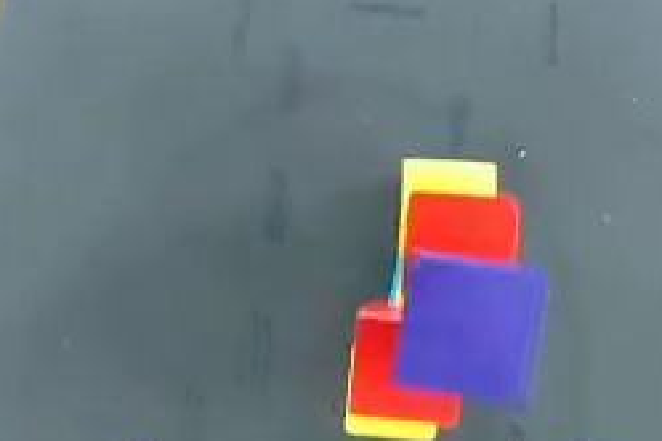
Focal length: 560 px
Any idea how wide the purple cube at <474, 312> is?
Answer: 0.030 m
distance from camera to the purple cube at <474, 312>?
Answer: 0.119 m
